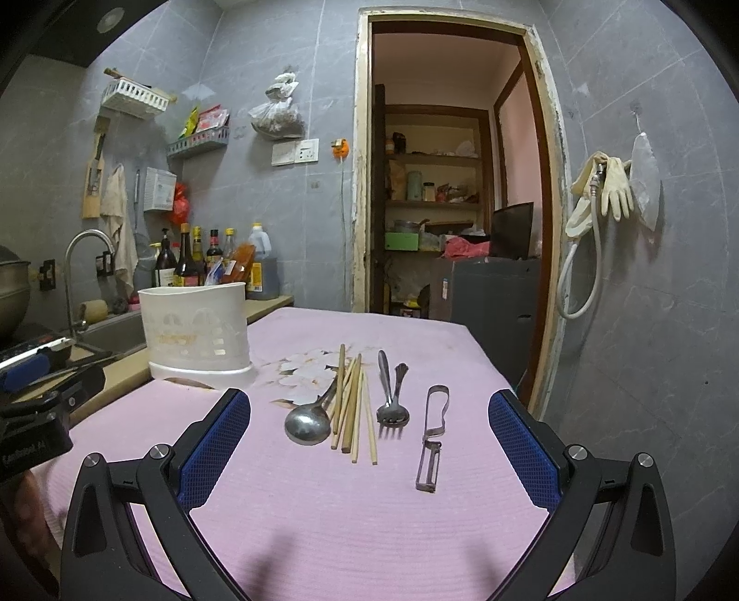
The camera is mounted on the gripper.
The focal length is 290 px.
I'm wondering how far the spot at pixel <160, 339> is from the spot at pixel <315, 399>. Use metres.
0.234 metres
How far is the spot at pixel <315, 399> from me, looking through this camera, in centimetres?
Around 31.3 centimetres.
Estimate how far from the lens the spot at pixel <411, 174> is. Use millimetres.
That's 2026 millimetres.
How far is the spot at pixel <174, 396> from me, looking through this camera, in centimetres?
About 28.6 centimetres.
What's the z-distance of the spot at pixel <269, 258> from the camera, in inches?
I'd say 34.3 inches.
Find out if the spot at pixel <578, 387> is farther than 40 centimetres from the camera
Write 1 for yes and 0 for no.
1
